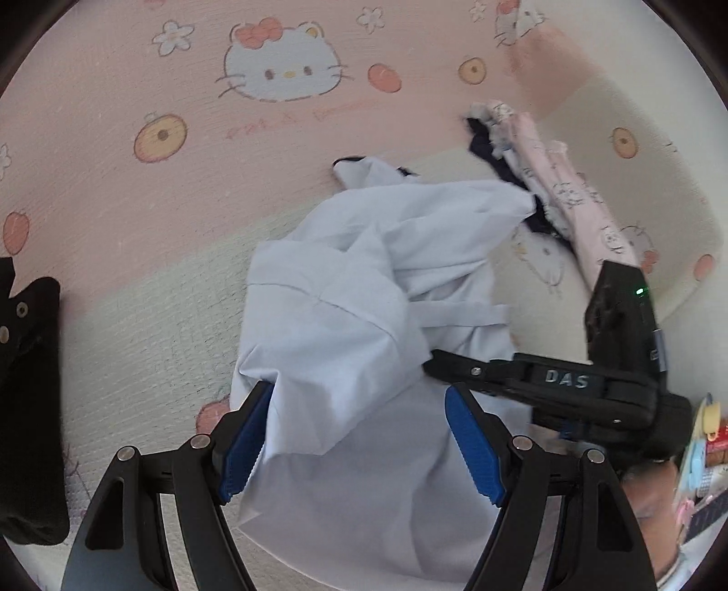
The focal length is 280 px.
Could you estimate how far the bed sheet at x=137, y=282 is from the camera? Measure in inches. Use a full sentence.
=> The distance between the lens and the bed sheet at x=137, y=282 is 7.5 in.
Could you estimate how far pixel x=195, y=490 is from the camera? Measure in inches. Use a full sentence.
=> The distance between the lens and pixel x=195, y=490 is 2.1 in.
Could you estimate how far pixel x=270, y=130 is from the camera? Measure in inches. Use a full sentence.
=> The distance between the lens and pixel x=270, y=130 is 10.6 in.
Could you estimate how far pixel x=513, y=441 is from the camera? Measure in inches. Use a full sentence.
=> The distance between the lens and pixel x=513, y=441 is 2.9 in.
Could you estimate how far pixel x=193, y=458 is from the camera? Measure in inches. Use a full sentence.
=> The distance between the lens and pixel x=193, y=458 is 2.5 in.
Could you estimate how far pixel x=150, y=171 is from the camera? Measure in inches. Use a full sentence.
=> The distance between the lens and pixel x=150, y=171 is 8.4 in.
